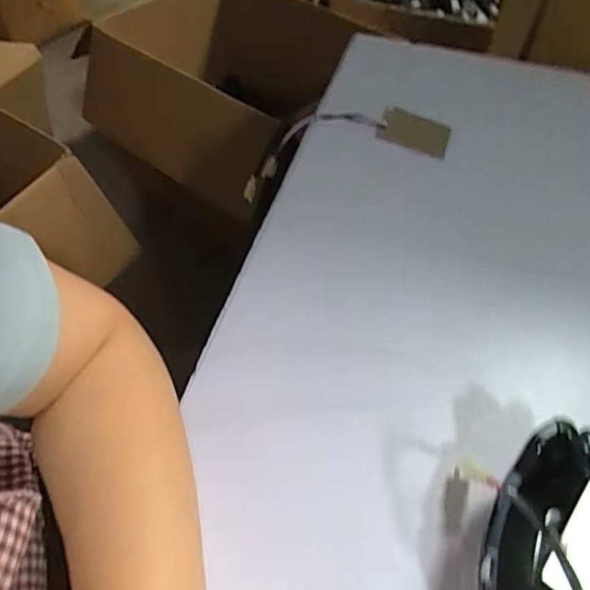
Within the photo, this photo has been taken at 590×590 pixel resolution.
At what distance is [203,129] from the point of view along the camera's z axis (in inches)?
48.91

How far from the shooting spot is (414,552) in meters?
0.317

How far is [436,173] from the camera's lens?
1.854ft

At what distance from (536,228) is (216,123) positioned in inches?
32.82

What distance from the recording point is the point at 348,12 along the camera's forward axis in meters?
1.405

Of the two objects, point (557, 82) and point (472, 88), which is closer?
point (557, 82)

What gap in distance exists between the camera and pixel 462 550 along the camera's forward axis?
320 millimetres

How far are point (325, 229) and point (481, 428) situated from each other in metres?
0.321

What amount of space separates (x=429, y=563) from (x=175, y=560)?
0.155 m

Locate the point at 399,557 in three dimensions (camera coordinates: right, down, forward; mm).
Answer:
(62, 155, 316)

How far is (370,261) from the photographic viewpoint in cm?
63.8

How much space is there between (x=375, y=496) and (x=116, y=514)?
0.521ft

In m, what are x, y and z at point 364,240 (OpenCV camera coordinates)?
(0.081, -0.064, 0.623)

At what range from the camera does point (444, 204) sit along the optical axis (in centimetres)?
57.8

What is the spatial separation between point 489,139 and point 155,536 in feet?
1.707

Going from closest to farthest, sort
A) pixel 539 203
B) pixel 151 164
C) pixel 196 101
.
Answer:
pixel 539 203 → pixel 196 101 → pixel 151 164

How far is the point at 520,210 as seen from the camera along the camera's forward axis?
1.877 feet

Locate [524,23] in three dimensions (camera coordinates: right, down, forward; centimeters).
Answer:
(33.0, -39.1, 76.9)

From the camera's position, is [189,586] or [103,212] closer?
[189,586]

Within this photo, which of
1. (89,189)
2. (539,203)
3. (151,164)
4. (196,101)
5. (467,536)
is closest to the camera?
(467,536)

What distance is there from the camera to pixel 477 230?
1.928ft

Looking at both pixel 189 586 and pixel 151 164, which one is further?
pixel 151 164

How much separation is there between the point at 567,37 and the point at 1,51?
1197 mm
